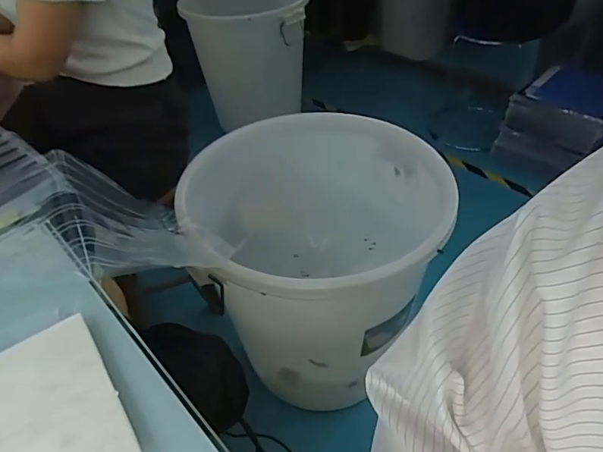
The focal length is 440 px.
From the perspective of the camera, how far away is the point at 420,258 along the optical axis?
677mm

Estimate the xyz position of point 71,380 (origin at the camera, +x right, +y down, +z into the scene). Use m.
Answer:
(-0.158, 0.106, 0.304)

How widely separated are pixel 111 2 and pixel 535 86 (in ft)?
4.191

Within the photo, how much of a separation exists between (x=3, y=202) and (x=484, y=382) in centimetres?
47.5

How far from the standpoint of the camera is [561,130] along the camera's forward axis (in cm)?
140.1

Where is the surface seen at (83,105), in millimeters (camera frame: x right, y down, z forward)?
(-411, -229, 836)

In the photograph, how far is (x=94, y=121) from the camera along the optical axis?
85.5 centimetres

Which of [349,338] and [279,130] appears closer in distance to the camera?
[349,338]

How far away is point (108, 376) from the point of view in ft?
1.008

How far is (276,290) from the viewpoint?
64.7 centimetres

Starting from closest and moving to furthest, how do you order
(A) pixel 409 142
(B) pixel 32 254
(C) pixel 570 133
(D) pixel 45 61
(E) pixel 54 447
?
(E) pixel 54 447
(B) pixel 32 254
(D) pixel 45 61
(A) pixel 409 142
(C) pixel 570 133

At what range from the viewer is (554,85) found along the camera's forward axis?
142.8cm

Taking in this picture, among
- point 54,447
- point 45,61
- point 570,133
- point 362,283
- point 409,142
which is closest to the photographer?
point 54,447

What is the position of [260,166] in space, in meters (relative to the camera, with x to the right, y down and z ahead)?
(-0.091, -0.133, 0.989)

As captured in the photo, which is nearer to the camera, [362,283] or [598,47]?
[362,283]

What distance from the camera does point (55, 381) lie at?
30.5 centimetres

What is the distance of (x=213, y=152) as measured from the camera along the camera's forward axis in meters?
0.944

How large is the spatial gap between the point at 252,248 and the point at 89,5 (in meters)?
0.656

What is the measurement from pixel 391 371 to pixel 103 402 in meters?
0.188

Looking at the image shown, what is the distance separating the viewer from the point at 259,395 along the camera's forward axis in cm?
101.7

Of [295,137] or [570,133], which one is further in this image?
[570,133]

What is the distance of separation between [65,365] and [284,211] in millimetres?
812

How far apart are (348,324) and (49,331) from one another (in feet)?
1.589
